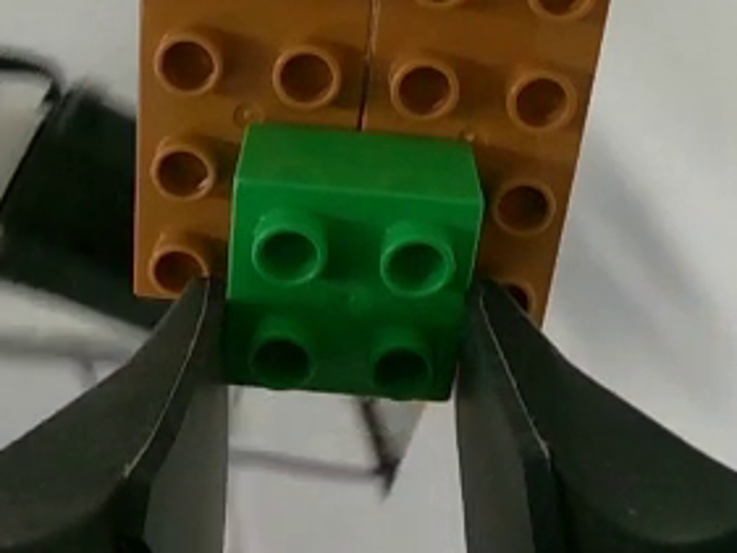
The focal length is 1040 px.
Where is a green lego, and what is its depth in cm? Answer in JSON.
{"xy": [352, 255], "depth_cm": 12.8}
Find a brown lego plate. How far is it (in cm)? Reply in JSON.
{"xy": [376, 6], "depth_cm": 13.4}
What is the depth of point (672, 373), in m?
0.48
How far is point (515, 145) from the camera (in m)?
0.14
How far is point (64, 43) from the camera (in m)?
1.00
